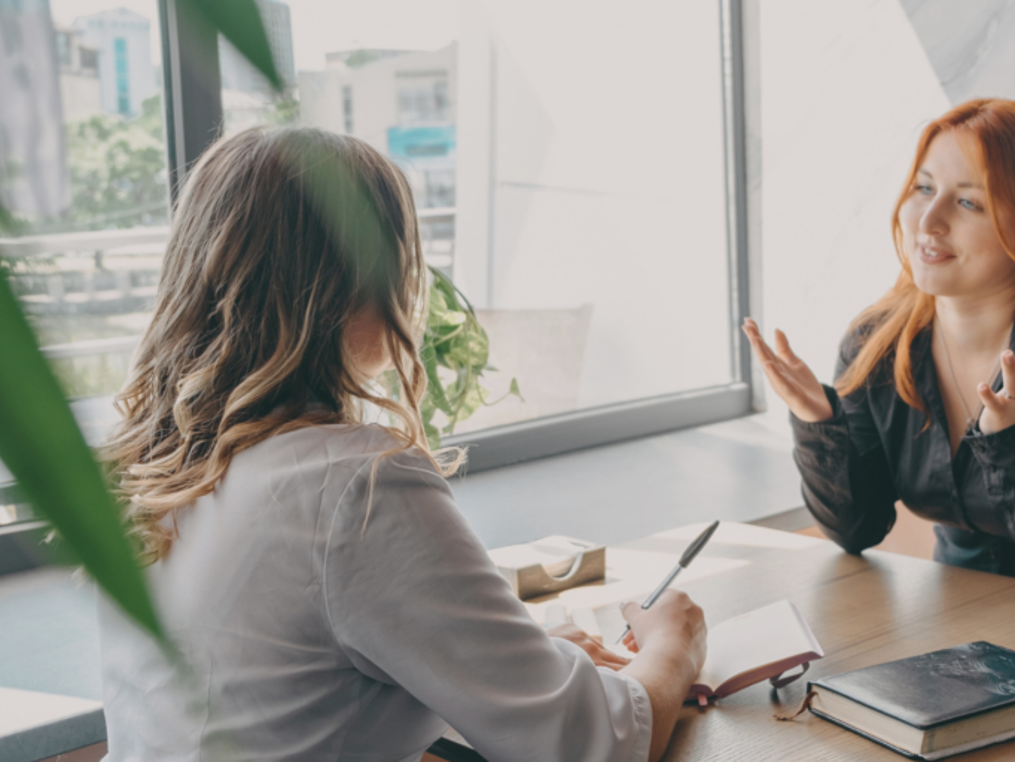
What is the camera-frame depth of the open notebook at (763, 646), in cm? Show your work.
Opposite edges: (687, 700), (823, 650)
Actual size parallel to the image plane ≈ 16.3 cm
Size in pixels = √((823 − 687)² + (700 − 650)²) = 145 px
Focal length ≈ 1090 px
Depth = focal length × actual size ÷ size in pixels = 1090 × 16.3 ÷ 145 = 122.5 cm
